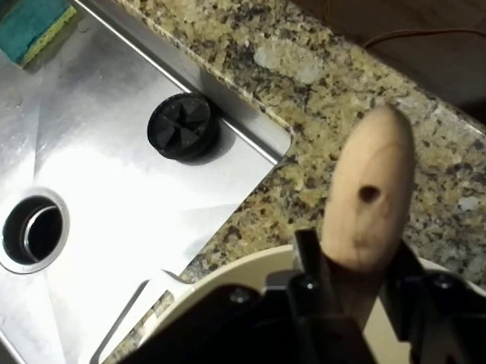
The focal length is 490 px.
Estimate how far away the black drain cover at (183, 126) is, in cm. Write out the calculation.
Physical span ~ 8.4 cm
Edges: (148, 138), (215, 117)
Span in pixels = sqrt((215 - 148)**2 + (138 - 117)**2) = 70 px
Distance from the camera = focal length * physical span / span in pixels = 490 * 8.4 / 70 = 58.8 cm
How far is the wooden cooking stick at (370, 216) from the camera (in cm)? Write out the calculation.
Physical span ~ 2.3 cm
Edges: (326, 207), (404, 224)
Span in pixels = sqrt((404 - 326)**2 + (224 - 207)**2) = 80 px
Distance from the camera = focal length * physical span / span in pixels = 490 * 2.3 / 80 = 14.1 cm
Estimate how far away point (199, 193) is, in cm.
57.6
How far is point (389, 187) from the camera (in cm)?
13.4
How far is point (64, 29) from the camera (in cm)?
67.1
